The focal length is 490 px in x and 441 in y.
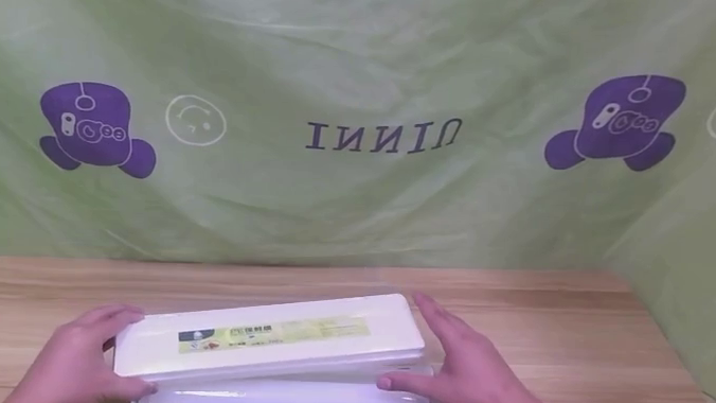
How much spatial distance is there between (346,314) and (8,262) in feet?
1.768

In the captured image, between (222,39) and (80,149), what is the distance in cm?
22.6

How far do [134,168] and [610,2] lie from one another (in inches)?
20.76

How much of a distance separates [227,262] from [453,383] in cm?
39.7

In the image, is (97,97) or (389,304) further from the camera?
(389,304)

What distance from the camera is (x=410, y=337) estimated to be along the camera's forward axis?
0.549 metres

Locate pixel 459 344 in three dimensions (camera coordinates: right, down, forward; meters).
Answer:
(0.101, 0.161, 0.516)

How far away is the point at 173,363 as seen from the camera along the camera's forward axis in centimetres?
47.3

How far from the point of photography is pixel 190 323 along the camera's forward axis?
50.9 centimetres

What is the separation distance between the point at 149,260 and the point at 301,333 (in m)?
0.336

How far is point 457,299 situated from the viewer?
76.0 cm

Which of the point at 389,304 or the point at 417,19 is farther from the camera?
the point at 389,304

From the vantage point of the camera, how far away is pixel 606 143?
69.3 centimetres

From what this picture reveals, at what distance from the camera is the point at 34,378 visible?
38.9 centimetres

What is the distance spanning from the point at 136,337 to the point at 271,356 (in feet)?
0.485

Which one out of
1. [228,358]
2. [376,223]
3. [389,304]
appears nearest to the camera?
[228,358]

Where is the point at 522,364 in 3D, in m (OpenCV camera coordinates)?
(0.209, 0.234, 0.675)

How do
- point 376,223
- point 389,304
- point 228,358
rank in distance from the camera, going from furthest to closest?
point 376,223 > point 389,304 > point 228,358

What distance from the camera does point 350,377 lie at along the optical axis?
0.519m

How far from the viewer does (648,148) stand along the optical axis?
27.55 inches

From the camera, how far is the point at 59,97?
1.626ft

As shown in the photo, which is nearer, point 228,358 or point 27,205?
point 228,358

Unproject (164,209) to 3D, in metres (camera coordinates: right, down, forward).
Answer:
(-0.261, 0.009, 0.640)
